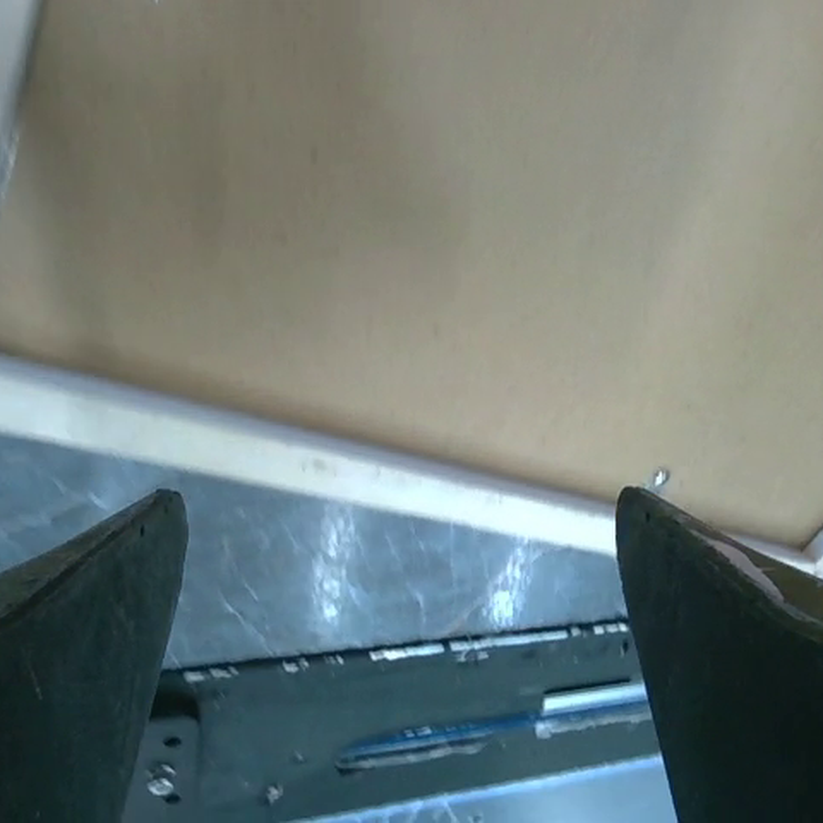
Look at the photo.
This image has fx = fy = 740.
To grasp the frame rail at (235,443), the jaws have to slide left.
Along the tool axis, the frame rail at (235,443) sits beyond the tool tip by 4 centimeters.
